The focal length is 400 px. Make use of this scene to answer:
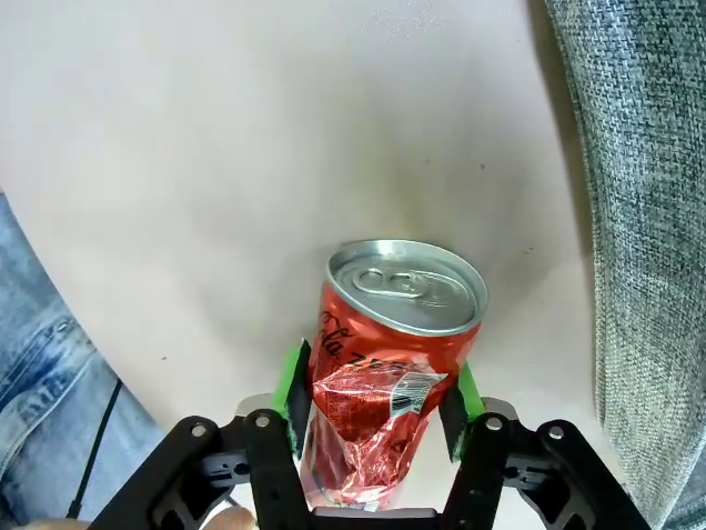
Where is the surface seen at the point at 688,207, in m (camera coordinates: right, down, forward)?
(0.079, -0.014, 0.071)

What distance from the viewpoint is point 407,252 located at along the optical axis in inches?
5.58

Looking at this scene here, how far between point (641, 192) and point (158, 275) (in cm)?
18.1

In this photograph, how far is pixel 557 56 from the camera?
10.6cm

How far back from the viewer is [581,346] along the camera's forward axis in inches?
6.23

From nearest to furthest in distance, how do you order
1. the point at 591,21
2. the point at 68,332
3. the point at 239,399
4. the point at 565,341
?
the point at 591,21, the point at 565,341, the point at 239,399, the point at 68,332

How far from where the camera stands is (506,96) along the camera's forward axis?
0.12 m

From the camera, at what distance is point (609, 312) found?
0.420 feet

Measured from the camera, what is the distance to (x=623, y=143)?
0.280ft

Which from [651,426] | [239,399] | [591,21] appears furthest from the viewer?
[239,399]

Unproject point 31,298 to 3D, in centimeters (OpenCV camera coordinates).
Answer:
(-21.9, 2.2, 21.2)

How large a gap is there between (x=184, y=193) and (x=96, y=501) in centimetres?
25.3

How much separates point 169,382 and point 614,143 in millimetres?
224

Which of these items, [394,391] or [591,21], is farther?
[394,391]

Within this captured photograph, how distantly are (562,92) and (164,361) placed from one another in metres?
0.21

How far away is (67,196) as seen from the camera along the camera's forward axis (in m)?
0.15

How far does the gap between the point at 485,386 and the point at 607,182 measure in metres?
0.11

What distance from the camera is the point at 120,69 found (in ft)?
0.40

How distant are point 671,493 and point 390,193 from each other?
14.6 cm

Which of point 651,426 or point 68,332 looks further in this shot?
point 68,332

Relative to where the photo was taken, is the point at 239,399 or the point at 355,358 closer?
the point at 355,358

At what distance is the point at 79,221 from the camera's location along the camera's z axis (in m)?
0.15

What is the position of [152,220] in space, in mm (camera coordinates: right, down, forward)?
(-82, -18, 150)
